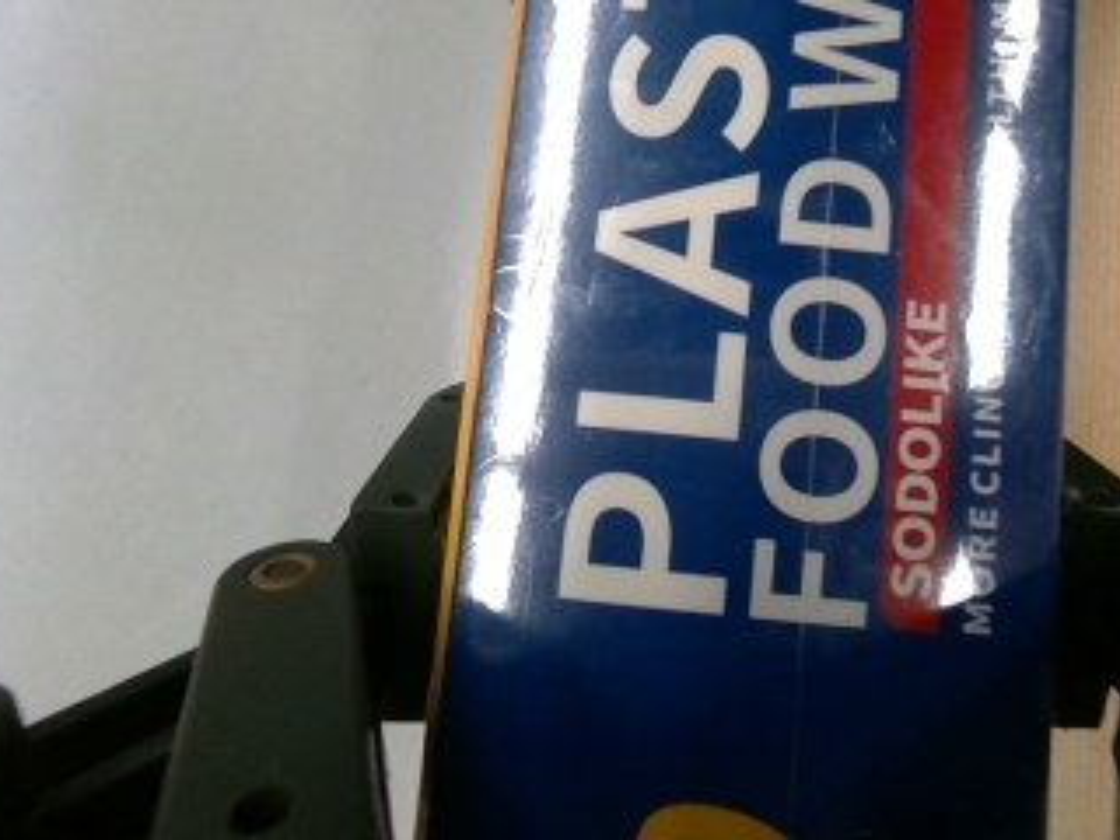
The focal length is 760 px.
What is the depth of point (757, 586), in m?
0.069
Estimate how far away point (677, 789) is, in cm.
6.7
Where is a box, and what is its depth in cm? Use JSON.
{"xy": [750, 603], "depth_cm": 6.9}
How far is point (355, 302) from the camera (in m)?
0.154
